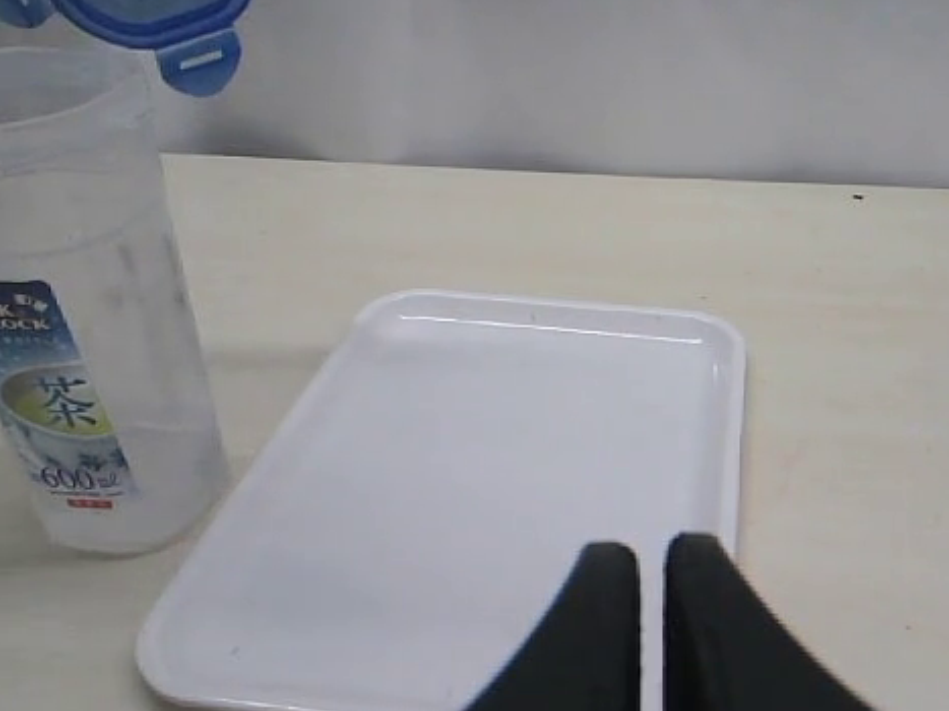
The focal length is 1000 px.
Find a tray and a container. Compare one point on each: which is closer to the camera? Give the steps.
Tray: at (476, 437), depth: about 44.8 cm
Container: at (78, 317), depth: about 32.5 cm
Compare the depths: 32.5 < 44.8
Closer: container
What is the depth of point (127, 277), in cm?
33.0
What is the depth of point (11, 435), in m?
0.348
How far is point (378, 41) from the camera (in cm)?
67.5
